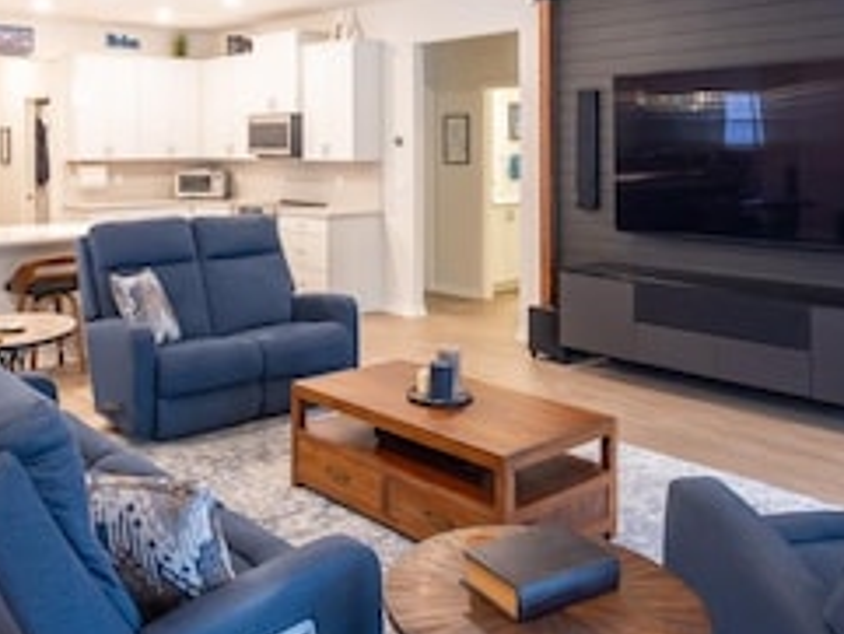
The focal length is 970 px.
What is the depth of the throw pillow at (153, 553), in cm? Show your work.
Opposite edges: (96, 470), (162, 614)
Real size ≈ 31.9 cm
Size in the image = √((162 − 96)² + (614 − 470)²) = 158 px
Depth = focal length × real size ÷ size in the image = 970 × 31.9 ÷ 158 = 195.8 cm
